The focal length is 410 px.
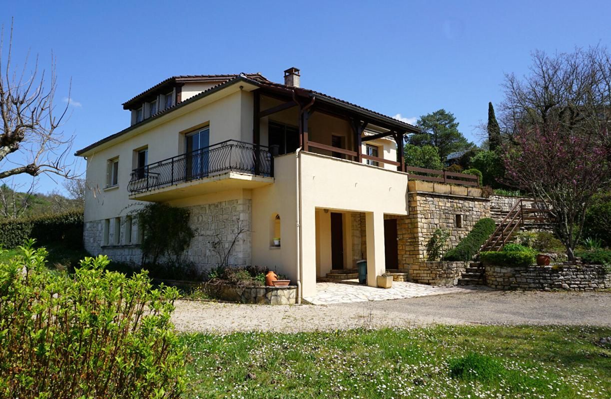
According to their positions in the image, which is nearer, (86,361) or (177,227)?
(86,361)

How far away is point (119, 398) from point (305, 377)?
2.44 metres

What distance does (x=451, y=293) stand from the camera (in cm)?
1382

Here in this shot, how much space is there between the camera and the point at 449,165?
127ft

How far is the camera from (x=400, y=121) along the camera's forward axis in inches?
622

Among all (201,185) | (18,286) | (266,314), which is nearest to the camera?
(18,286)

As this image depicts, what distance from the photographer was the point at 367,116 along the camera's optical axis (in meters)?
14.7

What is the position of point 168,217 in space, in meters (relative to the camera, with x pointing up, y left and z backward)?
(-0.68, 5.27, -15.67)

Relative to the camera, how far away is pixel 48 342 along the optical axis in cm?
239

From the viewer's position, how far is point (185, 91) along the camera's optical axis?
18172mm

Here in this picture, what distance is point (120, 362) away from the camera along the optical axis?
2455 millimetres

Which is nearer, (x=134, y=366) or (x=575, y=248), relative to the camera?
(x=134, y=366)

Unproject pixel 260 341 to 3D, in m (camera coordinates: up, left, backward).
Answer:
(-2.13, 0.68, -6.14)

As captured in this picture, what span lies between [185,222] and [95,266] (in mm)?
12839

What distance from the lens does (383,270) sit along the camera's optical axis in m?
14.3

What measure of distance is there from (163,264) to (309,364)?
40.1 feet

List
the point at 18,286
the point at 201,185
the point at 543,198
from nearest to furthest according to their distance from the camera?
1. the point at 18,286
2. the point at 201,185
3. the point at 543,198

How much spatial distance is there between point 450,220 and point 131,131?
14165 mm

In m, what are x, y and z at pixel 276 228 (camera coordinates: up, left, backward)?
(-0.95, 0.97, -13.46)

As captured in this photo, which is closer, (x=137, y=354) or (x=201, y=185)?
(x=137, y=354)

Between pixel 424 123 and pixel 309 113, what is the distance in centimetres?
3157

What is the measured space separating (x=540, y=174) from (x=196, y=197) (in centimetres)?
1284

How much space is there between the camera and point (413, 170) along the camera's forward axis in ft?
54.9
